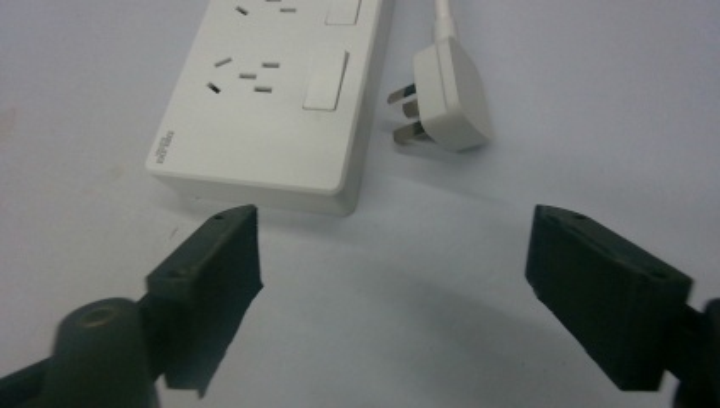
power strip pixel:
(x=272, y=102)
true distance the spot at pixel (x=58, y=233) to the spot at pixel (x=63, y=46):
12.7 cm
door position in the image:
not in view
